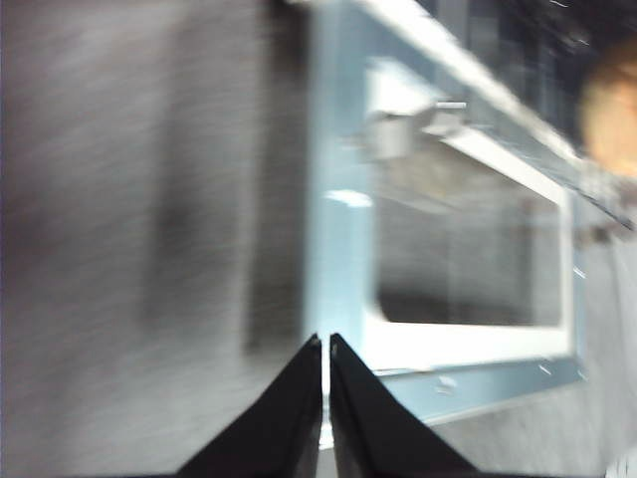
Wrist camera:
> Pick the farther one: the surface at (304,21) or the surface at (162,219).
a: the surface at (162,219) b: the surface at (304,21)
b: the surface at (304,21)
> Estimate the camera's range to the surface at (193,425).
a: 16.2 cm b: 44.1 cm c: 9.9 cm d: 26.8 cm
a: 16.2 cm
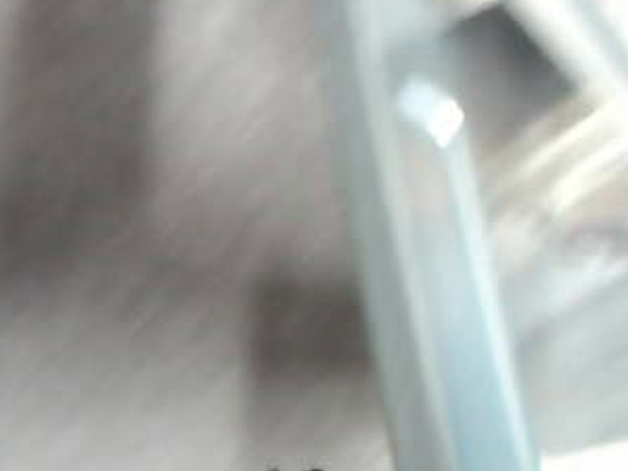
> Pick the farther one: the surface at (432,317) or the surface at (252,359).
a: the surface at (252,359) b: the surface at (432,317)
a: the surface at (252,359)
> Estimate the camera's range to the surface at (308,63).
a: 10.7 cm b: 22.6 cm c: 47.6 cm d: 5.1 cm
b: 22.6 cm
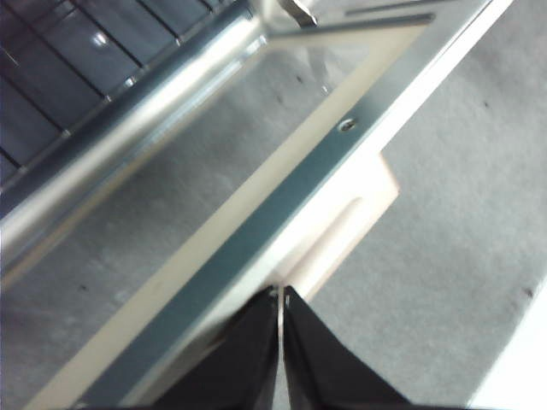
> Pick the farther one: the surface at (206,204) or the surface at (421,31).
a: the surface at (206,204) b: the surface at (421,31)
a: the surface at (206,204)
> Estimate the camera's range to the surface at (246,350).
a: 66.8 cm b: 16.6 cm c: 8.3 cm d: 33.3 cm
c: 8.3 cm
